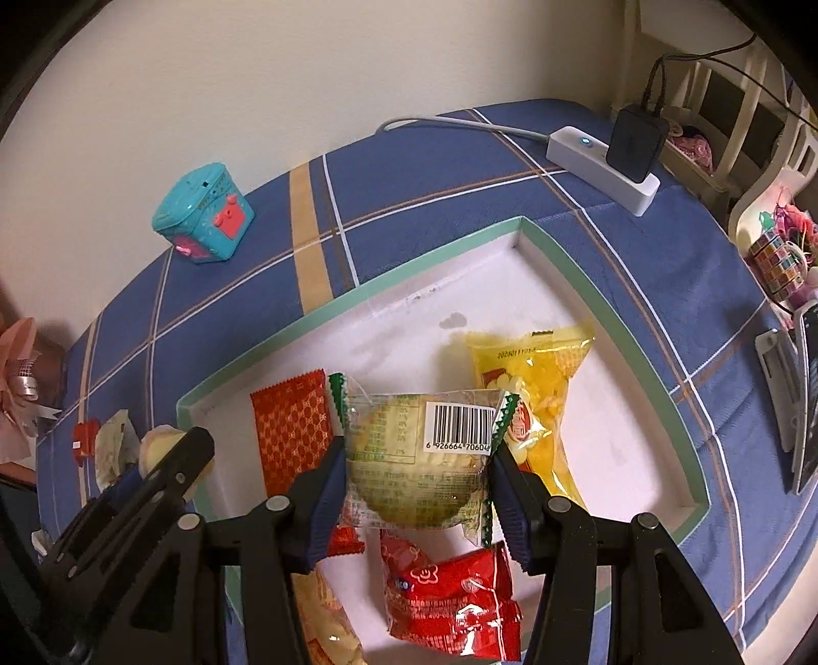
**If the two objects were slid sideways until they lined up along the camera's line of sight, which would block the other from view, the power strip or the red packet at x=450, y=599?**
The red packet.

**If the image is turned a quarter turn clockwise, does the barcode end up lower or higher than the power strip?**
Higher.

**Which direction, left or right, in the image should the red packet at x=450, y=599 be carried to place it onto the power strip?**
Right.

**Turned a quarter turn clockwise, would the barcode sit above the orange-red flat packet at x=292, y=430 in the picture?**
No.

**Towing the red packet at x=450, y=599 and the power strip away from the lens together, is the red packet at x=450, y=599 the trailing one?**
Yes.

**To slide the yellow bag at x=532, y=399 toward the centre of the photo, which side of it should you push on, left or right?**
Right.

